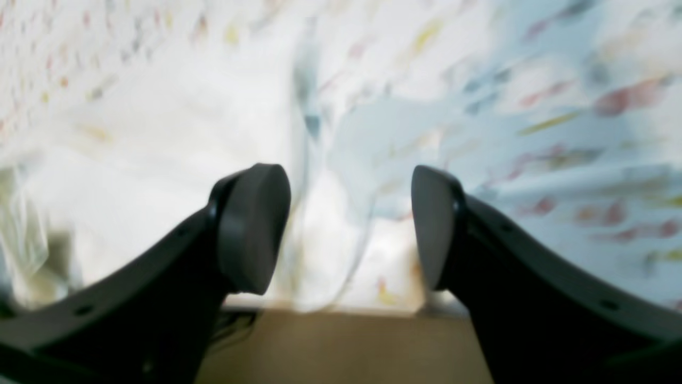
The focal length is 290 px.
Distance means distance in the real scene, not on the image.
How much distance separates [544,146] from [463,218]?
93 mm

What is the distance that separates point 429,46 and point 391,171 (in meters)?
0.064

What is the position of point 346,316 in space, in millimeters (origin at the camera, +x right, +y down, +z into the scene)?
(2, 80, 189)

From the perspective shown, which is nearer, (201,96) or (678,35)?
(678,35)

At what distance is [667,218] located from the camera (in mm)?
131

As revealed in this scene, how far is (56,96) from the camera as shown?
0.200 meters

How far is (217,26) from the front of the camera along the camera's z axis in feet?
0.537

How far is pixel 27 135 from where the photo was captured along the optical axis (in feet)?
0.701

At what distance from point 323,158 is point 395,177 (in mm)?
42

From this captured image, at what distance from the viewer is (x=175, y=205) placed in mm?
202

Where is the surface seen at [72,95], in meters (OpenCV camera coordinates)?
(-0.185, -0.066, 0.197)

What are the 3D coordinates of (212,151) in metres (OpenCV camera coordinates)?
(-0.082, -0.026, 0.185)

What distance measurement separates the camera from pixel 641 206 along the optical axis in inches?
5.25

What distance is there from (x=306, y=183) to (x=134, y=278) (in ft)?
0.386

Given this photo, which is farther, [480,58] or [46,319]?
[480,58]

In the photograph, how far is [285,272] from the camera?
7.56 inches

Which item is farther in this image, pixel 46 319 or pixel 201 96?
pixel 201 96

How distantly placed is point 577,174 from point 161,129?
0.238 metres

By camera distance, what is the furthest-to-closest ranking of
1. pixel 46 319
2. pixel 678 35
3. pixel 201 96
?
pixel 201 96 → pixel 678 35 → pixel 46 319

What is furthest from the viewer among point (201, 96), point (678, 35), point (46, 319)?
point (201, 96)

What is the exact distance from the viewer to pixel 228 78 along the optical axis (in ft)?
0.557

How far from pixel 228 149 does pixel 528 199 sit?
170mm

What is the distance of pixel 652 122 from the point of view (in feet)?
0.416
